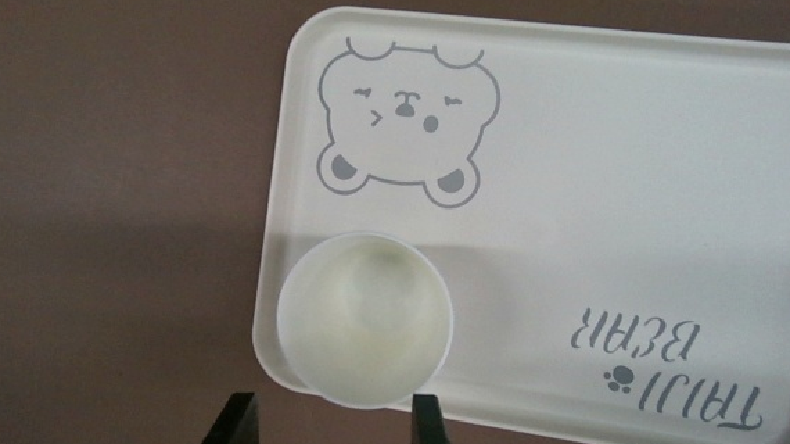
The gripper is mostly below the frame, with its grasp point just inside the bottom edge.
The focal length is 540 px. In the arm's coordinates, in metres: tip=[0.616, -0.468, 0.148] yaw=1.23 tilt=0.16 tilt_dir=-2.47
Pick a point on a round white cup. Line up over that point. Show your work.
Round white cup: at (366, 314)
Spot straight below the gripper: (383, 343)
Offset right in the image ≈ -0.009 m
Offset up in the image ≈ 0.017 m
Image right, in the arm's axes = (cos(yaw), sin(yaw)) = (cos(1.23), sin(1.23)) = (0.334, 0.942)
Image up, in the arm's axes = (-sin(yaw), cos(yaw)) = (-0.942, 0.334)
Move = offset right · image right + offset up · image up = -0.009 · (0.334, 0.942) + 0.017 · (-0.942, 0.334) = (-0.019, -0.003) m
New position = tip + move = (0.616, -0.468) + (-0.019, -0.003) = (0.597, -0.471) m
Distance to move = √((-0.019)² + (-0.003)²) = 0.019 m
Lined up already (within 0.02 m)? 0.019 < 0.02, so yes
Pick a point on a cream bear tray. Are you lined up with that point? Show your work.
Cream bear tray: at (598, 183)
Spot straight below the gripper: (383, 343)
Offset right in the image ≈ 0.120 m
Offset up in the image ≈ 0.088 m
Image right, in the arm's axes = (cos(yaw), sin(yaw)) = (cos(1.23), sin(1.23)) = (0.334, 0.942)
Image up, in the arm's axes = (-sin(yaw), cos(yaw)) = (-0.942, 0.334)
Move = offset right · image right + offset up · image up = 0.120 · (0.334, 0.942) + 0.088 · (-0.942, 0.334) = (-0.043, 0.142) m
New position = tip + move = (0.616, -0.468) + (-0.043, 0.142) = (0.573, -0.326) m
Distance to move = √((-0.043)² + 0.142²) = 0.148 m
Lined up (within 0.02 m)? 0.148 ≥ 0.02, so no
